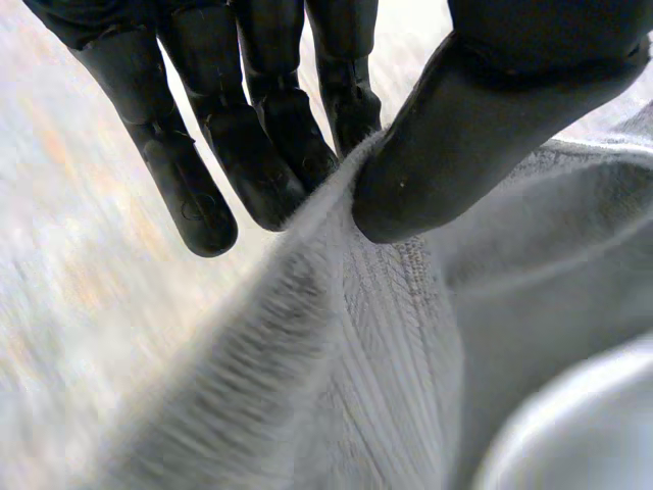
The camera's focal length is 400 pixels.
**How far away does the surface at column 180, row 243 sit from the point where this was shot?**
Estimated at 19.9 inches.

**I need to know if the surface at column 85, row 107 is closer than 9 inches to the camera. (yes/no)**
no

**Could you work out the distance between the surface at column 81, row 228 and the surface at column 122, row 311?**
Best guess: 4.5 inches.

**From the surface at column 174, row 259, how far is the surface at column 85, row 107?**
The distance is about 9.0 inches.

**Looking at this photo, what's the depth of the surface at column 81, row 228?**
Roughly 19.0 inches from the viewpoint.

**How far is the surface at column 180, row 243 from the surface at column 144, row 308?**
That's roughly 3.5 inches.

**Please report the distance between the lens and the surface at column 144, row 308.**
Close to 19.0 inches.

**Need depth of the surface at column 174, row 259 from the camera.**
Somewhere near 19.7 inches.

